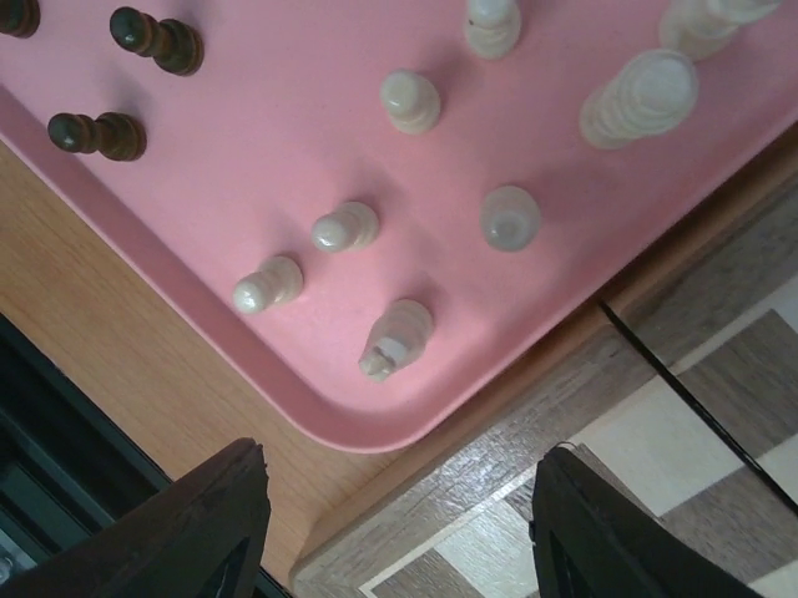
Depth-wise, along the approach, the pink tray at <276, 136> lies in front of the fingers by 9.1 cm.
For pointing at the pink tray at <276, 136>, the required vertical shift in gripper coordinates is up.
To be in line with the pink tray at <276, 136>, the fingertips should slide 4.2 cm to the left.
